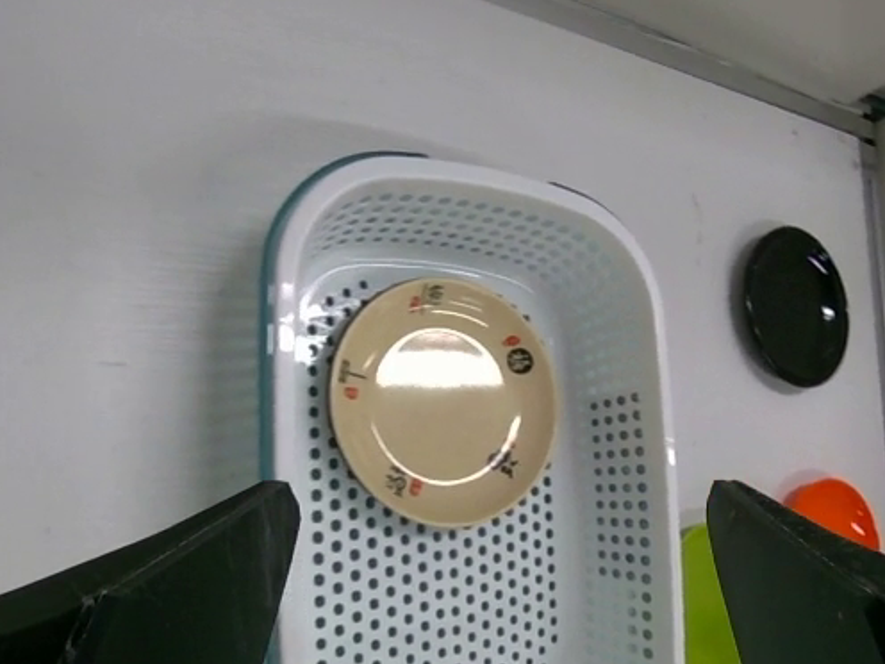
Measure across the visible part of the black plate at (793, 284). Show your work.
True size ≈ 14.7 cm
Edges: (783, 227), (808, 386)
Size in the image = √((808 - 783)² + (386 - 227)²) = 161 px
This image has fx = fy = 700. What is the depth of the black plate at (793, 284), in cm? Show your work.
Distance from the camera = focal length · true size / size in the image = 700 · 14.7 / 161 = 63.9 cm
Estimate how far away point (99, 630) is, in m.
0.08
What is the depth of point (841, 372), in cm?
69.3
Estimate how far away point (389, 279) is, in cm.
43.0
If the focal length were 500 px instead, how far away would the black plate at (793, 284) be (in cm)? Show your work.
Distance from the camera = focal length · true size / size in the image = 500 · 14.7 / 161 = 45.7 cm
